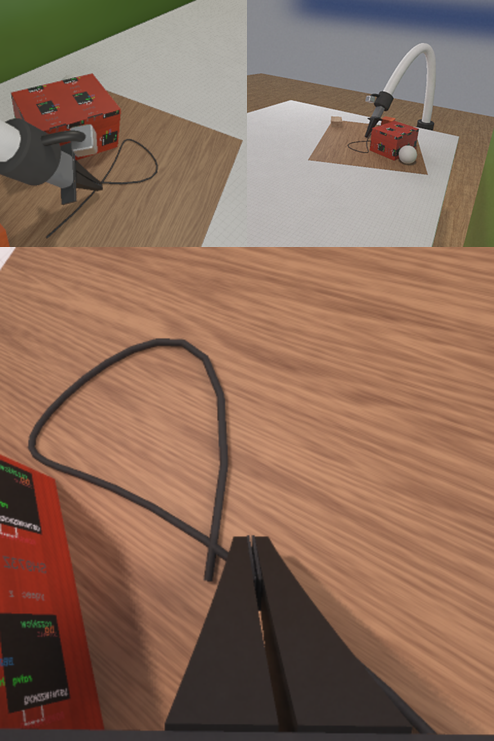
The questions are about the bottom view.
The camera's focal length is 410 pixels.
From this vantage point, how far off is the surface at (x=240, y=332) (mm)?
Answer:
193 mm
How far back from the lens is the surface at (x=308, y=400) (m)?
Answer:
0.172 m
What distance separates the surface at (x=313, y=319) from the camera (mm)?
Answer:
183 mm
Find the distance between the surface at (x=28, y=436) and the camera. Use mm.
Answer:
214 mm
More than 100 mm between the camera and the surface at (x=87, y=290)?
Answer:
Yes
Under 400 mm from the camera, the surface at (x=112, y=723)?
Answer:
Yes
